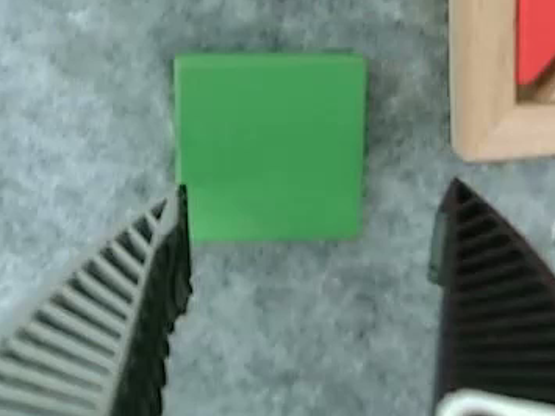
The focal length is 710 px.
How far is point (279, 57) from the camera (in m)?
0.130
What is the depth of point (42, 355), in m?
0.088
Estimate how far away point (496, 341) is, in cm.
8.8
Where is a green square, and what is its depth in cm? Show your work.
Position in the image: (271, 147)
Edges: (175, 147), (365, 147)
Apparent size = 365 - 175 = 190 px
Actual size ≈ 3.6 cm
Depth = focal length × actual size / apparent size = 710 × 3.6 / 190 = 13.5 cm
